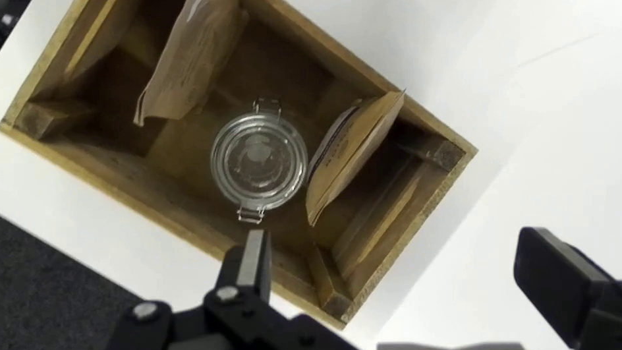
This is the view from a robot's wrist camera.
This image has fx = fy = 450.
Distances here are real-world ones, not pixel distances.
From the spot at pixel (98, 327), how far is the spot at pixel (444, 316)? Roughly is fine.
=> 1111 mm
Need depth of the spot at pixel (236, 227) from the camera. Roughly is fine.
=> 509 mm
what is distance between the spot at pixel (236, 227) and the spot at pixel (574, 217)
Roughly is fine.
=> 448 mm
What is the distance between the camera and the spot at pixel (532, 340)? Roughly is fine.
=> 637 mm
For this image, determine the depth of the spot at pixel (478, 89). Roughly is fine.
=> 560 mm
Estimate the camera's range to the spot at pixel (444, 316). Roughly is fine.
=> 613 mm
